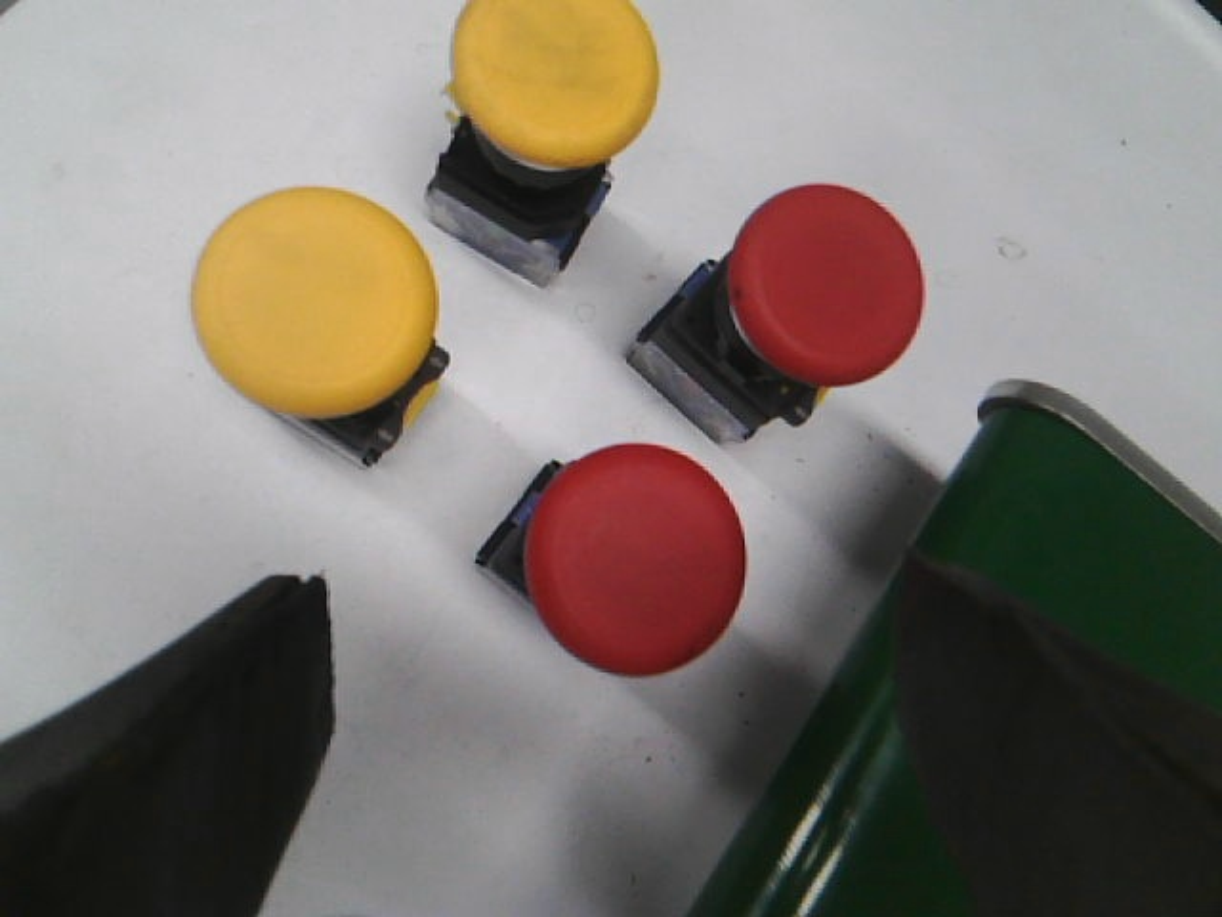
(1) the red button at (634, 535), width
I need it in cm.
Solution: 3.7 centimeters
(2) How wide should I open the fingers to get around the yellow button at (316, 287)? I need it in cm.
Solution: 3.8 centimeters
